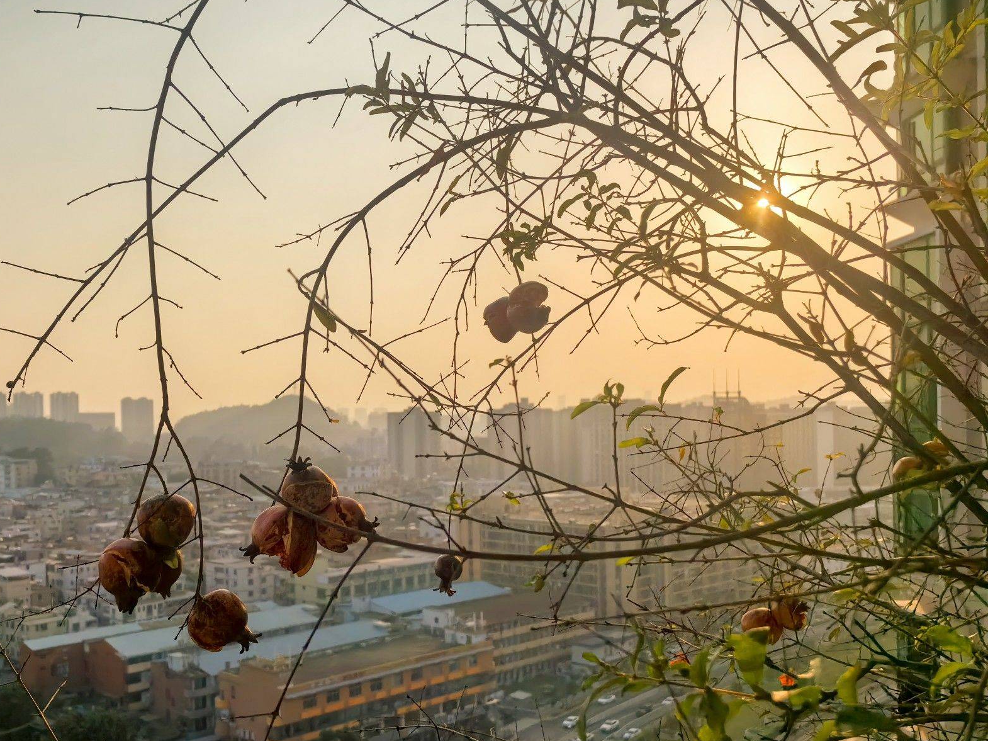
[request] Is the small pomegranate at (129, 570)'s width under 10 cm? Write 1 for yes and 0 for no.
[reply] 1
[request] How far away from the viewer does the small pomegranate at (129, 570) sit? Reply in plain English.
[reply] Looks like 91.5 cm.
[request] distance from camera to the cluster of pomegranate fruit at (303, 529)? Reply in plain English.
[reply] It's about 91.2 cm away.
